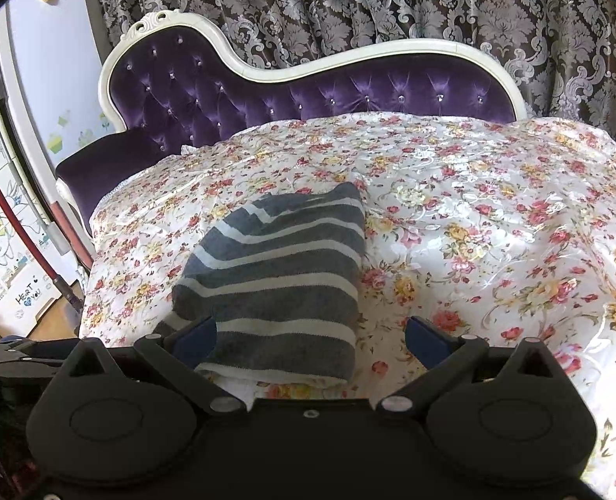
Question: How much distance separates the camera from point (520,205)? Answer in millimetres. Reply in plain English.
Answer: The depth of point (520,205) is 282 millimeters.

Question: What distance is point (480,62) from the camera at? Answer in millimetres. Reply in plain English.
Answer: The distance between the lens and point (480,62) is 491 millimeters.

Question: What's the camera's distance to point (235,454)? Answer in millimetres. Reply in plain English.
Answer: Point (235,454) is at a depth of 43 millimeters.

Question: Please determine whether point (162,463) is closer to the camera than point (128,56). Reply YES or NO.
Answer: YES

